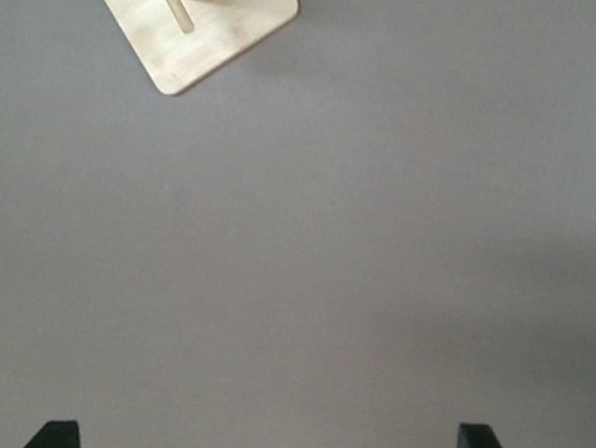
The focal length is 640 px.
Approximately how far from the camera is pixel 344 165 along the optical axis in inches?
24.58

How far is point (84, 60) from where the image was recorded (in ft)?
2.12

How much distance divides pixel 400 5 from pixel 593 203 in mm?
262

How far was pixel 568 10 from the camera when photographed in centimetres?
58.2

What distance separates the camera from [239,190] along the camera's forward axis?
641mm

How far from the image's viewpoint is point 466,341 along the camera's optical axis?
2.060 feet

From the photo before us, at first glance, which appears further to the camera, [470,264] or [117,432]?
[117,432]

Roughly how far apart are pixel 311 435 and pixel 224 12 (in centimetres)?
43.4

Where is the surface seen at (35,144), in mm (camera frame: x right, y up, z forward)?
(-272, 83, 664)

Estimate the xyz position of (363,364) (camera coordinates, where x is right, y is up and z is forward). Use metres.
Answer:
(0.066, -0.142, 0.644)

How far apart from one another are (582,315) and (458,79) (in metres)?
0.26

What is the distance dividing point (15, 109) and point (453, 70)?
445mm

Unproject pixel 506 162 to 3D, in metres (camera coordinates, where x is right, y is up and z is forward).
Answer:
(0.199, 0.059, 0.604)

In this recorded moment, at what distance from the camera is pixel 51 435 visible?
0.465 feet

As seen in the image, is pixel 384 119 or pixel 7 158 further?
pixel 7 158

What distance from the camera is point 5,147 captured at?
668 mm

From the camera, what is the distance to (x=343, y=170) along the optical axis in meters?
0.62

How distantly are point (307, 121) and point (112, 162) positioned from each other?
20.4 cm

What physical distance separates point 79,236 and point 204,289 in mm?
143

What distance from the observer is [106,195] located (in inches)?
25.98
